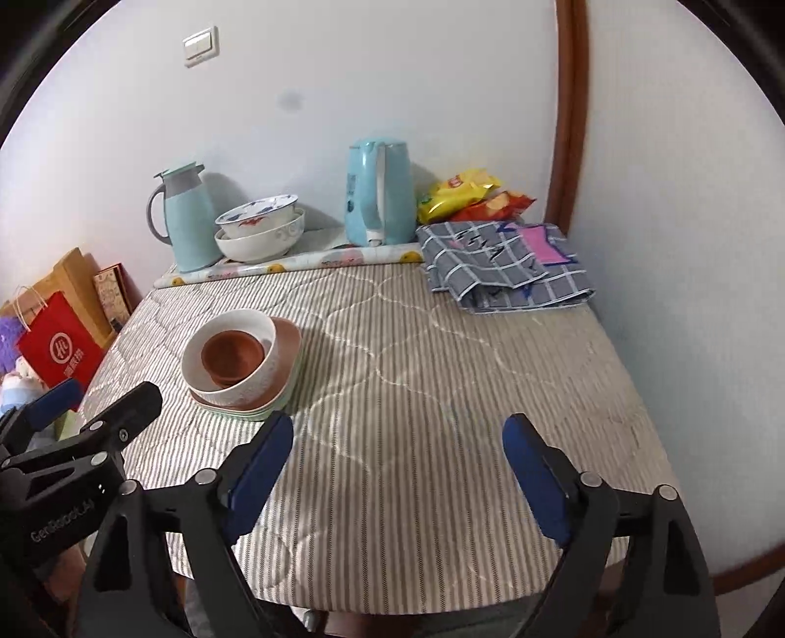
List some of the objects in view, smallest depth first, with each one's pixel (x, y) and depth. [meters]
- green plate: [262, 413], 0.293 m
- brown bowl: [229, 357], 0.302 m
- white bowl: [255, 322], 0.329 m
- brown plate: [288, 336], 0.347 m
- gray plaid cloth: [490, 267], 0.452 m
- white bowl: [256, 217], 0.469 m
- red snack bag: [505, 205], 0.480 m
- blue electric kettle: [190, 215], 0.490 m
- white bowl: [260, 247], 0.495 m
- blue electric kettle: [380, 209], 0.499 m
- yellow snack bag: [445, 199], 0.549 m

